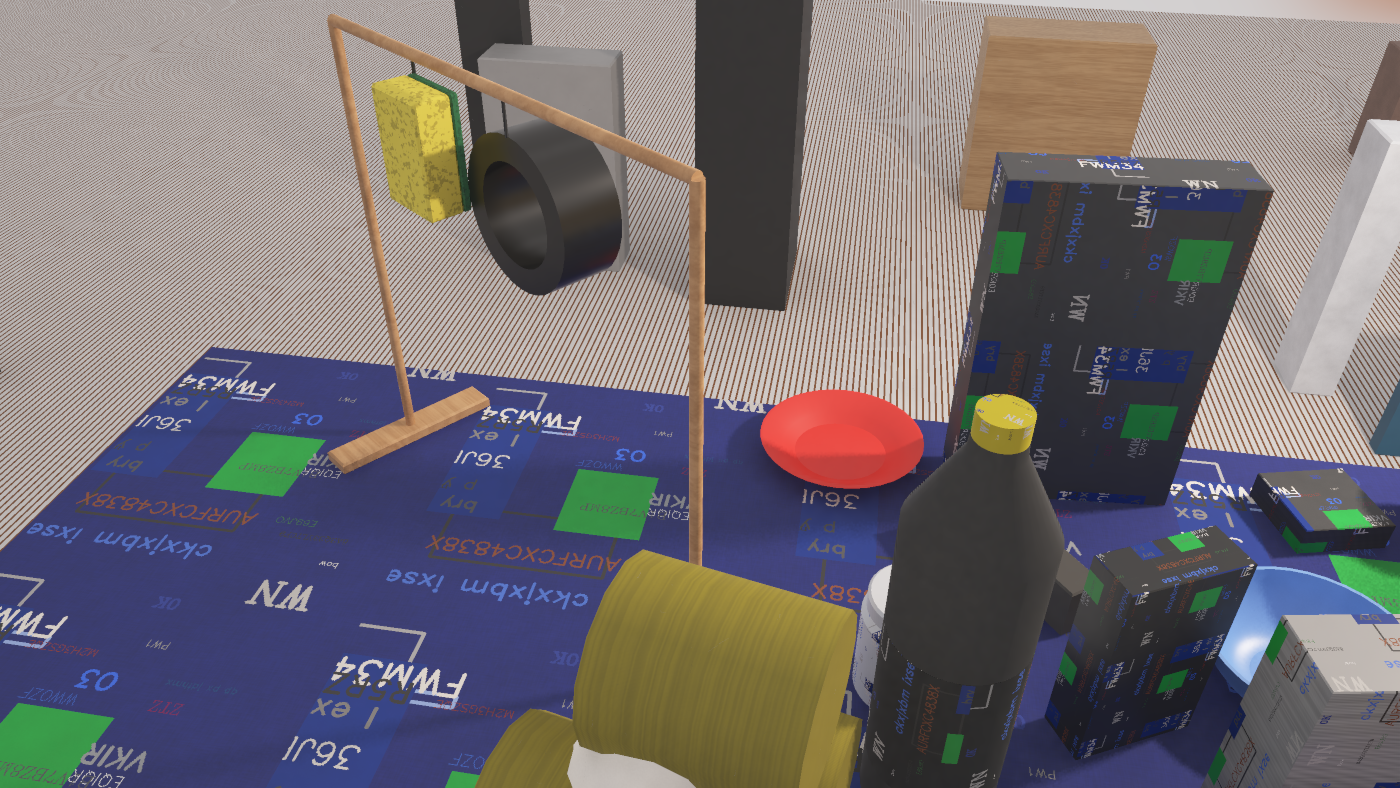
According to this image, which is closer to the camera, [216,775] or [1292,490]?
[216,775]

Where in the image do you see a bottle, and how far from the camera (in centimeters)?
(963, 610), 54.4 centimeters

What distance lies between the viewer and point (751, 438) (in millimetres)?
1011

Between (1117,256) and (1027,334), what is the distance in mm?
92

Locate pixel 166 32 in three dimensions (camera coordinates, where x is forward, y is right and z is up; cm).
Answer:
(435.4, -223.8, 151.7)

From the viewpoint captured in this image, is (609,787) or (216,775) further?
(216,775)

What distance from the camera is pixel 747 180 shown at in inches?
91.57

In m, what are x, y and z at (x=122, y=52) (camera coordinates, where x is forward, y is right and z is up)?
(4.129, -2.297, 1.359)

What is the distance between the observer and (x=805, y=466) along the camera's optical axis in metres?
0.970

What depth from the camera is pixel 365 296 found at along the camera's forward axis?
2.553 metres

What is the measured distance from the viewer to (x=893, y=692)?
2.009ft

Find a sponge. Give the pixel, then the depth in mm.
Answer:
[422,146], 697 mm

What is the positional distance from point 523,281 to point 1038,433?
0.464 meters

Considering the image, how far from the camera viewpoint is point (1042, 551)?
0.535 meters

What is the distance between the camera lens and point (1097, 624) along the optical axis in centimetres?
66.2

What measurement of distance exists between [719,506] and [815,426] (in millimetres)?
149

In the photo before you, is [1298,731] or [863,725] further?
[863,725]

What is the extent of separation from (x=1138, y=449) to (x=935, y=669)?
0.422m

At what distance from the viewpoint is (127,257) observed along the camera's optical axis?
271.3 centimetres
